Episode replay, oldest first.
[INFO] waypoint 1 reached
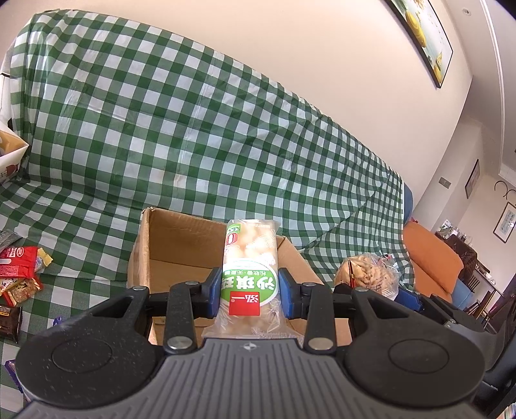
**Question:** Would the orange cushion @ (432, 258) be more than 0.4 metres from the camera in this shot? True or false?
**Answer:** True.

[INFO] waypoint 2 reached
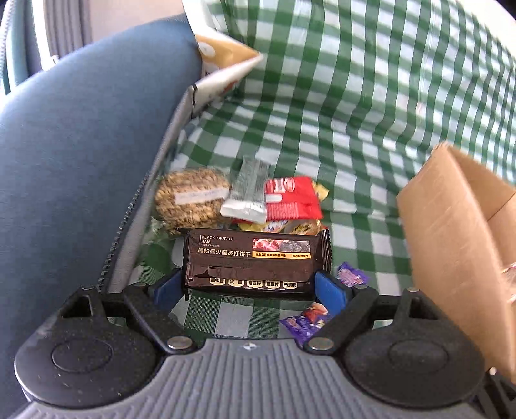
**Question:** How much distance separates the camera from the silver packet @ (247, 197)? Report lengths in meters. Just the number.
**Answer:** 0.221

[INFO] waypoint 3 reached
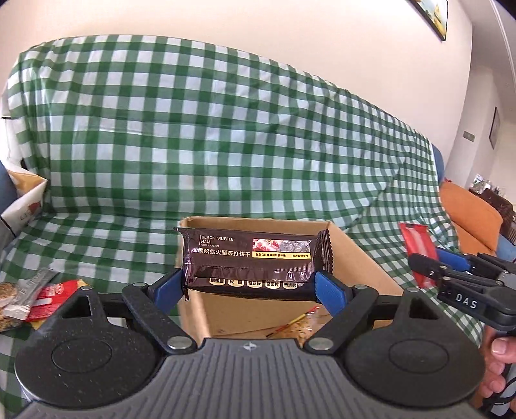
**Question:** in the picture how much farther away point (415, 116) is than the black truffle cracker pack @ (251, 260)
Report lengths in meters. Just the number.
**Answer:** 0.892

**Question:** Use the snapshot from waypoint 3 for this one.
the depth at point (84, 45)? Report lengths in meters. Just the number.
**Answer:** 0.337

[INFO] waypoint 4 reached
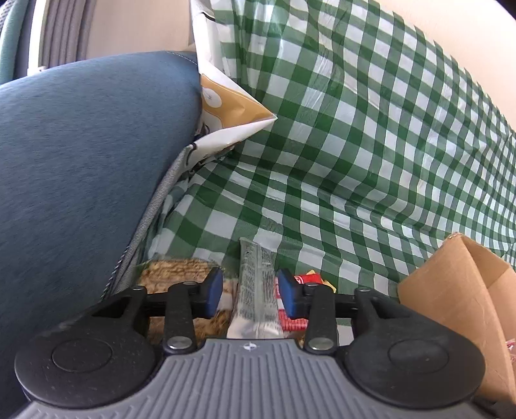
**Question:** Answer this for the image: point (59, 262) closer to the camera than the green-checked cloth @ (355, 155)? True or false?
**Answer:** True.

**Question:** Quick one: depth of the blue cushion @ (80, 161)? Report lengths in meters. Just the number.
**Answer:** 0.108

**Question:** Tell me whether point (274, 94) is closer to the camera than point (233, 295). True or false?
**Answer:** False.

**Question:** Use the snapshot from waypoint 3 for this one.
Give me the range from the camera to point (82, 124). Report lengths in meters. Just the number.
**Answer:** 0.361

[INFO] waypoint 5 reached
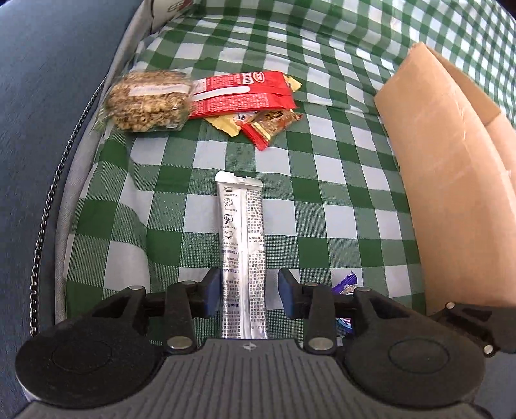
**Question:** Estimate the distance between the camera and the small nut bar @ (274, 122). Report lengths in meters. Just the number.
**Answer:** 0.222

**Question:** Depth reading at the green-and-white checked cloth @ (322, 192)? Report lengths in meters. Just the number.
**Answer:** 0.217

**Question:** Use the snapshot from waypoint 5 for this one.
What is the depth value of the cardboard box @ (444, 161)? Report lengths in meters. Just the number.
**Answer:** 0.180

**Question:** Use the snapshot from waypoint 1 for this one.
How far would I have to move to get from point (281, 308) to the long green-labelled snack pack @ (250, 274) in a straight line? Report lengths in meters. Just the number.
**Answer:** 0.026

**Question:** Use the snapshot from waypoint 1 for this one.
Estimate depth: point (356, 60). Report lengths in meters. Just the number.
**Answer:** 0.794

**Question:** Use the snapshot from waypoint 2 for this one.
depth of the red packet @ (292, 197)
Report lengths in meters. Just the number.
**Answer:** 0.265

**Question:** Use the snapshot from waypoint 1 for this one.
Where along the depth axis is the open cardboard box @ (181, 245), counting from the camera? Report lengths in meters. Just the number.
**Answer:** 0.391

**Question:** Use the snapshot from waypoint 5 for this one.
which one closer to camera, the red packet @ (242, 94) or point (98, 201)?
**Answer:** point (98, 201)

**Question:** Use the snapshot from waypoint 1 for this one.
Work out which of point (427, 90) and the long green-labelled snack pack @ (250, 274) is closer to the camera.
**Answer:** long green-labelled snack pack @ (250, 274)

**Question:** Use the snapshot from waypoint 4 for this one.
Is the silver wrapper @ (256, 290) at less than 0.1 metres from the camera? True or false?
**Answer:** False.

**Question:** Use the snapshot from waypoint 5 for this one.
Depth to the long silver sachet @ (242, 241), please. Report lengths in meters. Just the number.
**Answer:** 0.169

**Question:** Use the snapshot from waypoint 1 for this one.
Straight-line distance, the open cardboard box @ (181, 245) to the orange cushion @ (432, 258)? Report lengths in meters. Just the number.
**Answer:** 1.282

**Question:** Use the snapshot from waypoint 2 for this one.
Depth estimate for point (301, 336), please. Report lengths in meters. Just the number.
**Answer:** 0.195

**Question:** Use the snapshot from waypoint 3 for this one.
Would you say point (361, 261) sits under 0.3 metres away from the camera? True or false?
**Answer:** False.

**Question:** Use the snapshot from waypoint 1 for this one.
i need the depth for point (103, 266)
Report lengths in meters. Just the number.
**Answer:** 0.344

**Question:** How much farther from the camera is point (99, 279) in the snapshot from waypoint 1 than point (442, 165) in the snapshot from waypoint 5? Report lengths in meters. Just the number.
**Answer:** 0.135

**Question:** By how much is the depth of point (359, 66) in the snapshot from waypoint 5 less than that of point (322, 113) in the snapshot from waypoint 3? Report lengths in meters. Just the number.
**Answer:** 0.303

